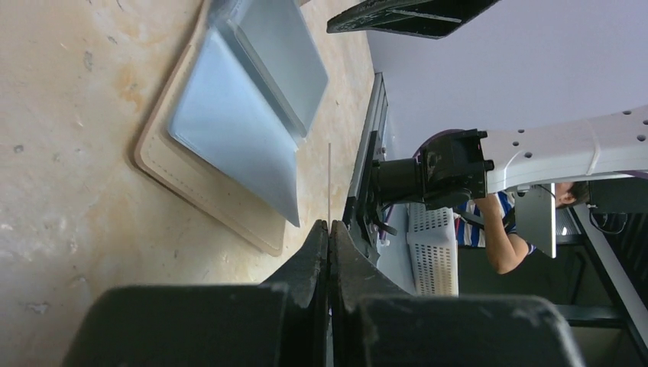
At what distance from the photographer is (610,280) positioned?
11.027ft

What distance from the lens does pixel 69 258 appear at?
0.300 ft

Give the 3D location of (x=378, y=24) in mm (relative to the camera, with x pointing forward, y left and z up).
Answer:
(200, -30, 97)

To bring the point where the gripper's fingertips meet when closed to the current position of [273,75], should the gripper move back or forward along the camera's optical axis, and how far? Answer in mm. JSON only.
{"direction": "forward", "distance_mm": 33}

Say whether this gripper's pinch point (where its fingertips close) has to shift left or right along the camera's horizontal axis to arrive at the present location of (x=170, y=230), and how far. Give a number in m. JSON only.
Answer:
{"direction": "left", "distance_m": 0.061}

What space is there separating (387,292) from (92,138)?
106 millimetres

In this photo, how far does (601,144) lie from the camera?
348 millimetres

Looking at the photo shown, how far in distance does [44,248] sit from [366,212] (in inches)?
13.40

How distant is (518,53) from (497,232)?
98.8 cm

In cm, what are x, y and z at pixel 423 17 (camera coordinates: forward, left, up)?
(19.8, -5.7, 10.0)

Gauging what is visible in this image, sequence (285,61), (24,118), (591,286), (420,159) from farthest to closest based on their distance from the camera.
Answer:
1. (591,286)
2. (420,159)
3. (285,61)
4. (24,118)

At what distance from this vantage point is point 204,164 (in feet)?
0.46

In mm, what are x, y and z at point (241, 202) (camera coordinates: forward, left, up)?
(164, 43, -9)

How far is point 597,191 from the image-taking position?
2.803 ft

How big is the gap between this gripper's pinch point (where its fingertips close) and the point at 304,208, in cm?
10.5

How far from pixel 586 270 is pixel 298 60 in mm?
4457

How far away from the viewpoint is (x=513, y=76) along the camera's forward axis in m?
0.65

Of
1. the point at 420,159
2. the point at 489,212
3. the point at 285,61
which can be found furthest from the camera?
the point at 489,212

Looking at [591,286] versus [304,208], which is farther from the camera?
[591,286]

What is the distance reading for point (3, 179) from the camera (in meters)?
0.08

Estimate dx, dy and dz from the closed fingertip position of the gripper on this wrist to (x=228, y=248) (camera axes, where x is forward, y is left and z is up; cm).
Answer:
(1.0, 4.9, -1.2)

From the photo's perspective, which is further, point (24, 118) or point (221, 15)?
point (221, 15)

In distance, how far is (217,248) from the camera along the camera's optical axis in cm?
15.1

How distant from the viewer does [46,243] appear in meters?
0.09

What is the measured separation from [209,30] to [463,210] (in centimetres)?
158.6

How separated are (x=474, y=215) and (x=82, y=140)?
1655 mm

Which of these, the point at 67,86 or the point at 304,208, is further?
the point at 304,208
